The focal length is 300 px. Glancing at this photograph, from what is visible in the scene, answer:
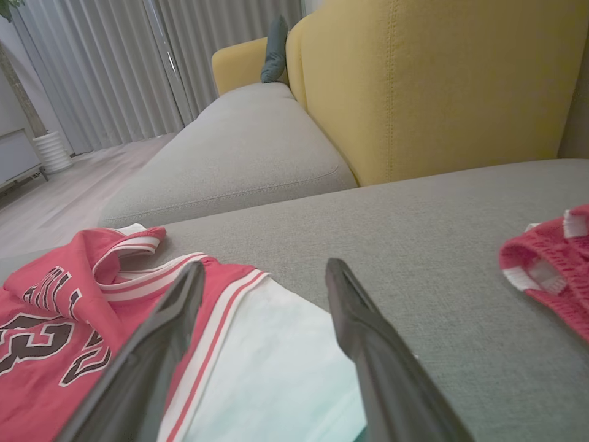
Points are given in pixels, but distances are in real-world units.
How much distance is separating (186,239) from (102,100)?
12.821ft

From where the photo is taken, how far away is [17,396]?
173mm

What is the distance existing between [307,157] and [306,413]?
0.547 m

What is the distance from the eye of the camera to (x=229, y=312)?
20.6cm

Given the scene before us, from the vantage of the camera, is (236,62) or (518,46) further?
(236,62)

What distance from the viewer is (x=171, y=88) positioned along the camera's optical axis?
11.155 ft

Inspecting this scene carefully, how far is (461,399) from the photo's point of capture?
0.151 metres

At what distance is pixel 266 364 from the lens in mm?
176

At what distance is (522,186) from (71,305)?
43.5 cm

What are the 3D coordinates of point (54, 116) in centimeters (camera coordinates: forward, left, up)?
(325.3, 275.7, 121.1)

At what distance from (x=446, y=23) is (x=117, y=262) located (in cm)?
49.9

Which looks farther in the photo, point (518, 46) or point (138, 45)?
point (138, 45)

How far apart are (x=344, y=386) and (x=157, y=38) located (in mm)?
3908

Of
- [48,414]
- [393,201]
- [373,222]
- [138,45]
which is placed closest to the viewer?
[48,414]

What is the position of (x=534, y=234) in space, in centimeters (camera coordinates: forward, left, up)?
(20.8, -15.4, -0.9)

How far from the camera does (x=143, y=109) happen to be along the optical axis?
345.2 cm

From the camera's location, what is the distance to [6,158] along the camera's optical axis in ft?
7.451

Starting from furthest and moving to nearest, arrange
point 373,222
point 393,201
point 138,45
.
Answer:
point 138,45
point 393,201
point 373,222

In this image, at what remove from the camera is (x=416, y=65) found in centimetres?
45.7

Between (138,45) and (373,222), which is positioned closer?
(373,222)

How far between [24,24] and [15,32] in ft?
0.407

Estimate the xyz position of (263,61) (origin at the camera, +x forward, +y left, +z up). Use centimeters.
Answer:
(248.9, 25.2, 126.8)

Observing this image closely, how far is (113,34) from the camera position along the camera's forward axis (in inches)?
121.65
